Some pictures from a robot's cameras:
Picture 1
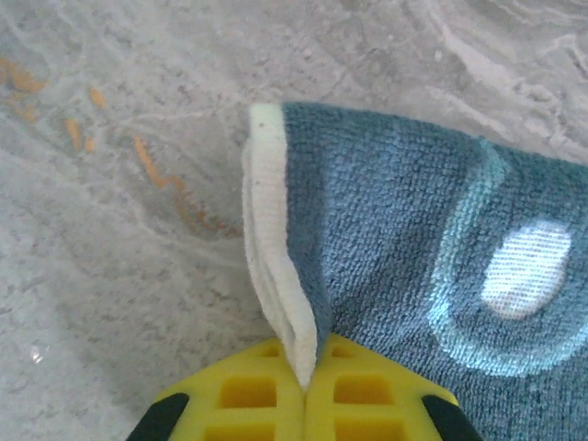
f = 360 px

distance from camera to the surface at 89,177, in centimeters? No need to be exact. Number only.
8
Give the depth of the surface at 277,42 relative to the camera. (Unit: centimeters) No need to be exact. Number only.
9
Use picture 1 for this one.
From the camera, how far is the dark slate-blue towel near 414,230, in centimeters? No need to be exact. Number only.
9
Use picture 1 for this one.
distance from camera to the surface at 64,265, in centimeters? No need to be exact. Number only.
8
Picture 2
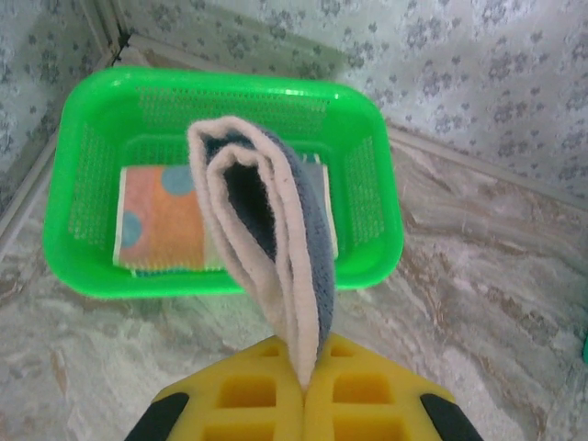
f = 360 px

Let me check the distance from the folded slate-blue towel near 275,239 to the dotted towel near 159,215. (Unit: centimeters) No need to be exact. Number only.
38
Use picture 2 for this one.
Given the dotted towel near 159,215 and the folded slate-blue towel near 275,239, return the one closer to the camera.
folded slate-blue towel
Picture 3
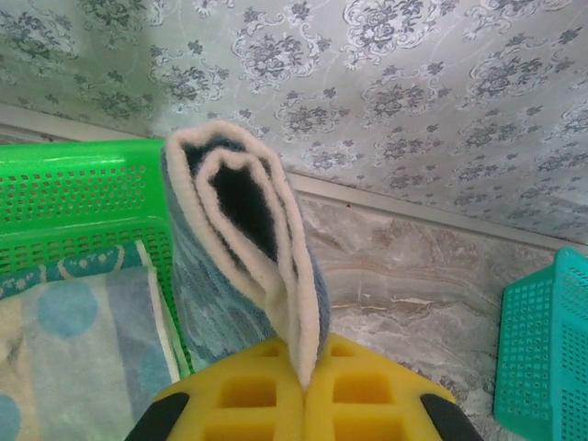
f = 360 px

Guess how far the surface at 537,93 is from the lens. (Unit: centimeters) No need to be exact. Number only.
30
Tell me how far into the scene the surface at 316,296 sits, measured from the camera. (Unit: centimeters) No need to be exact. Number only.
7
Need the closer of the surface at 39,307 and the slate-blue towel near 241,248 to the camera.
slate-blue towel near 241,248
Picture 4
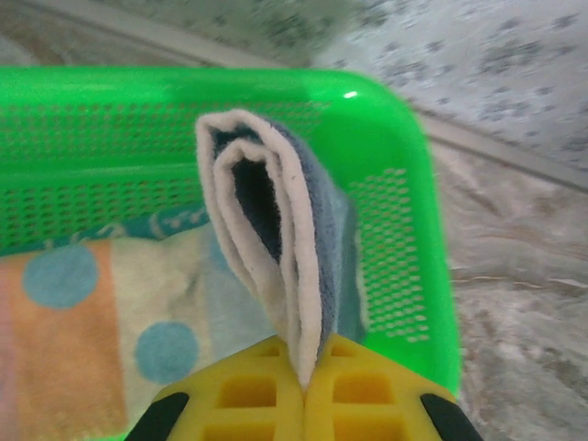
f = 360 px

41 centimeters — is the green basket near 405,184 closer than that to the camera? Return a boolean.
true
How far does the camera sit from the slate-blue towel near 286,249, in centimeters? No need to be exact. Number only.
7
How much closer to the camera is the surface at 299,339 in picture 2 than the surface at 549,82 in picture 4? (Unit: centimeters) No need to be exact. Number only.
24
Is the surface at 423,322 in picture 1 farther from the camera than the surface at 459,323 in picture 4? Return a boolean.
false
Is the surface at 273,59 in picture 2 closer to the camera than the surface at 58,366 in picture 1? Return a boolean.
false
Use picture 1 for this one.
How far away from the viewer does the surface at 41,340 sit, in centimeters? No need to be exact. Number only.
8
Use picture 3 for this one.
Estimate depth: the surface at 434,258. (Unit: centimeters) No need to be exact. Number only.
51
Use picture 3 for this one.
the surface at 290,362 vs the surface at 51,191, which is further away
surface at 51,191
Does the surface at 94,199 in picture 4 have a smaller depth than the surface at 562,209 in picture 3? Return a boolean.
true
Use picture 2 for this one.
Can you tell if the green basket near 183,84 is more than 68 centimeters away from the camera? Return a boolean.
false
